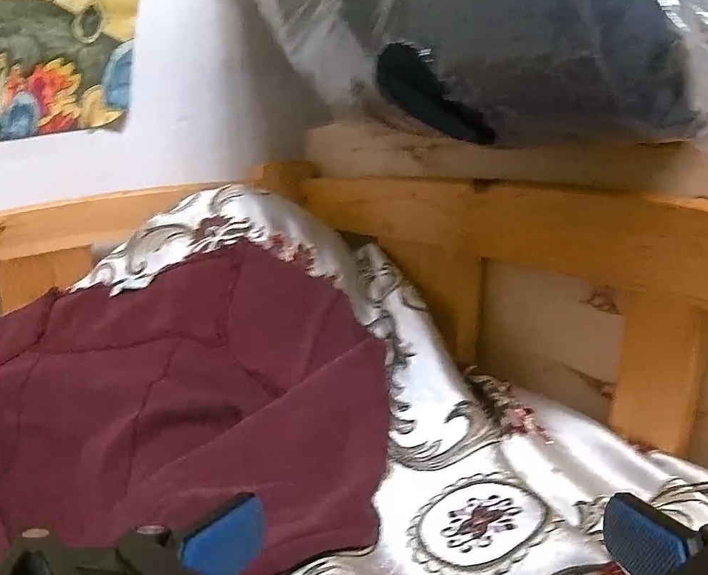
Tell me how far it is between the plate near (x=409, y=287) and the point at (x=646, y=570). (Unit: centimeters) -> Not in this picture
